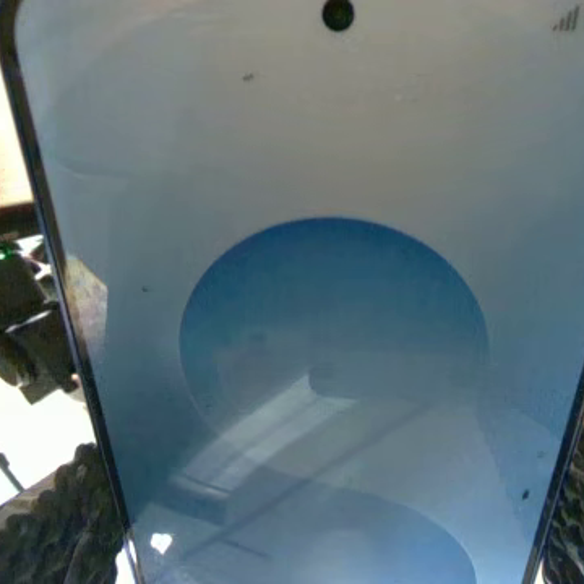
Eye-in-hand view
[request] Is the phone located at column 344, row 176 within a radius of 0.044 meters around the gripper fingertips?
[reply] no
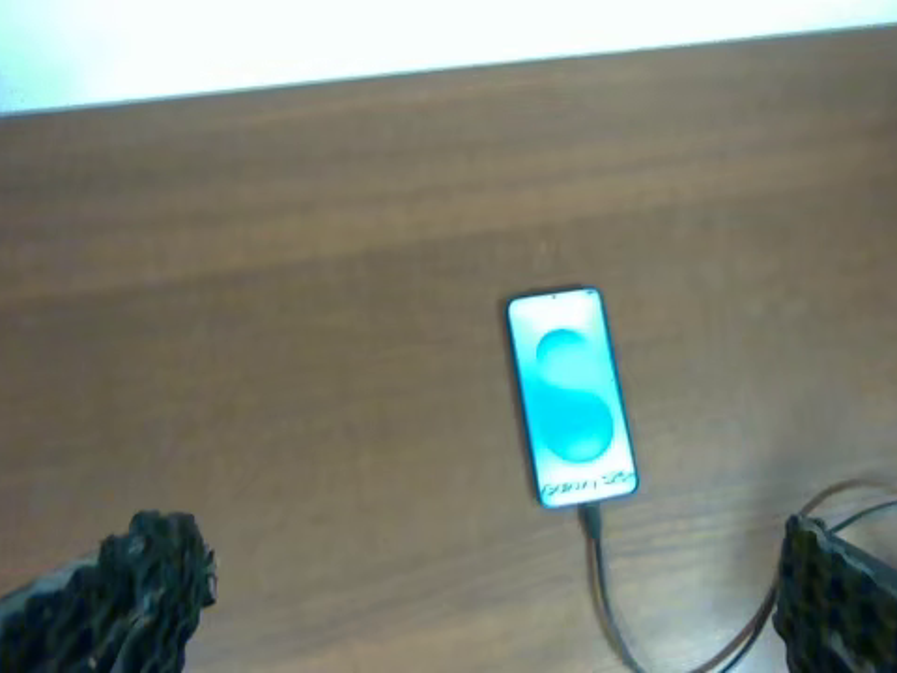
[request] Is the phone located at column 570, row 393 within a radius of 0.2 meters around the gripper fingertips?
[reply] no
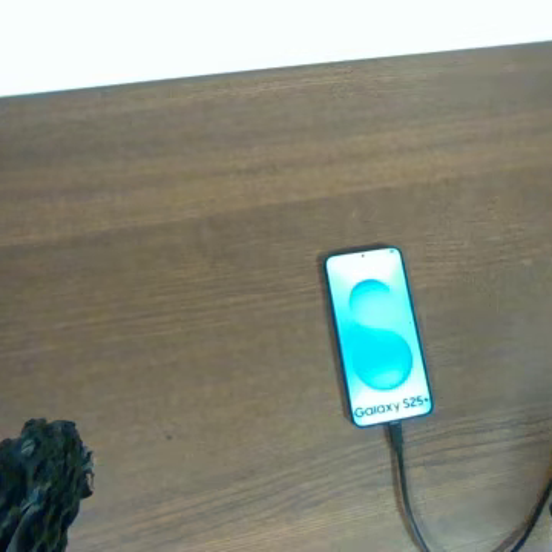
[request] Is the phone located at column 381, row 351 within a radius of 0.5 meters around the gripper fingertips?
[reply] yes
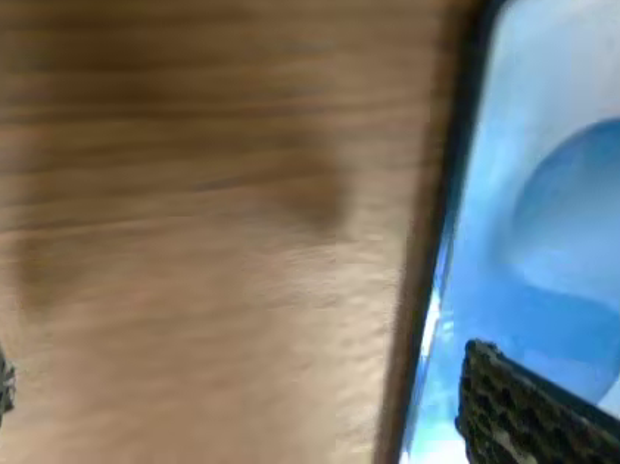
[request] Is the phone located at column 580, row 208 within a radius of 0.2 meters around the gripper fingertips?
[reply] yes
